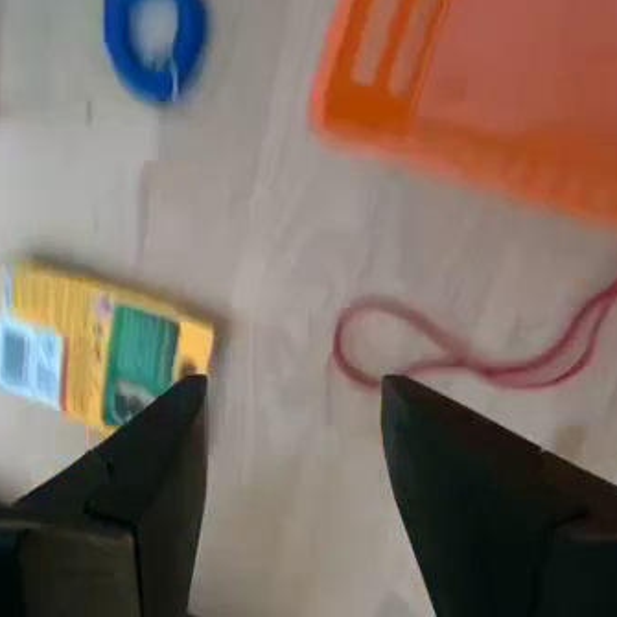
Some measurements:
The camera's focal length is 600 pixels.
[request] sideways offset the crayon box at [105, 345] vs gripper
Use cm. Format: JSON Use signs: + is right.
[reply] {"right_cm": -7.3}
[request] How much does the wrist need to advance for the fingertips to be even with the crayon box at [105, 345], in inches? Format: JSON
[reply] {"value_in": 6.4}
